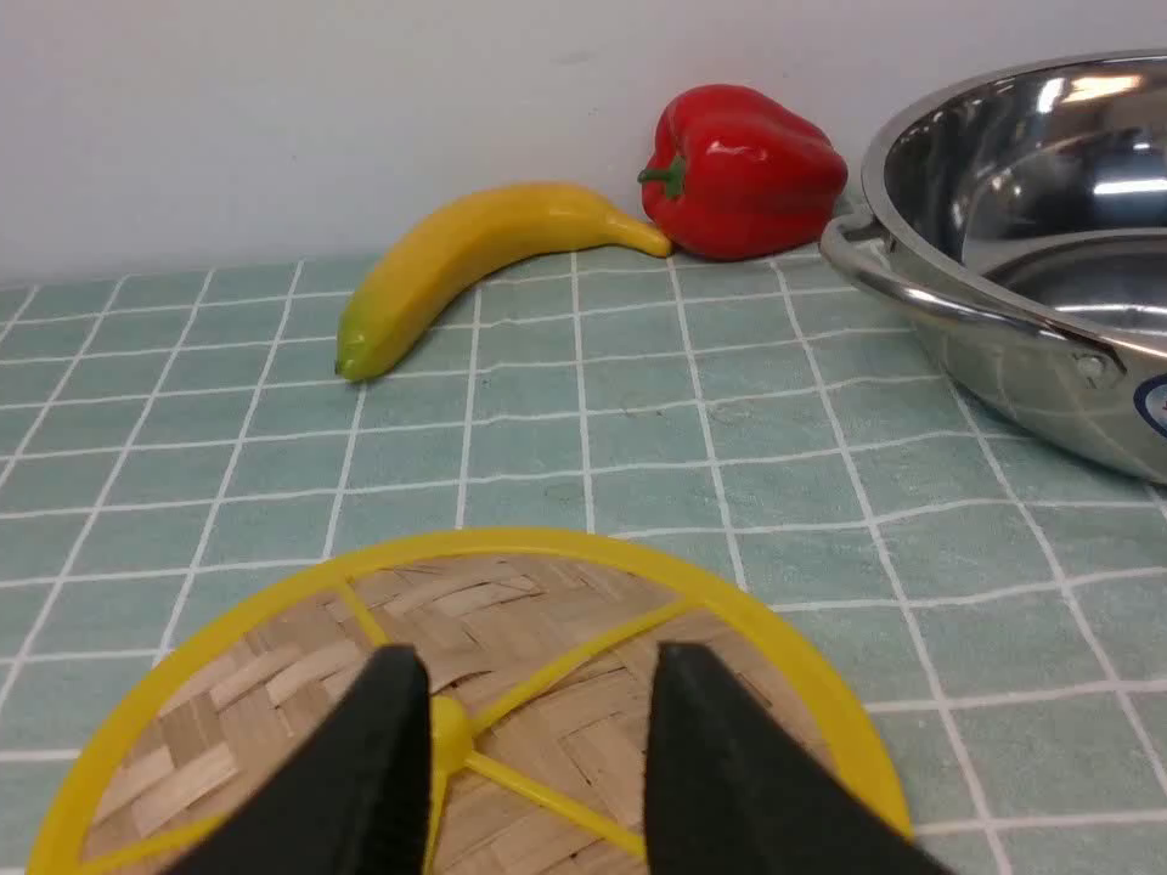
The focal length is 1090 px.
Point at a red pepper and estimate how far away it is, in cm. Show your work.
Location: (745, 168)
Edge pixels: (701, 255), (777, 104)
Size in pixels = √((777 − 701)² + (255 − 104)²) = 169 px
True size ≈ 7.6 cm
Distance = focal length × true size / size in pixels = 1090 × 7.6 / 169 = 49.0 cm
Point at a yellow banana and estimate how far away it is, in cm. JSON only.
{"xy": [513, 223], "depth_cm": 53.2}
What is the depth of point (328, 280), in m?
0.562
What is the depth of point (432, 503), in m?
0.406
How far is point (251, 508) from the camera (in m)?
0.414
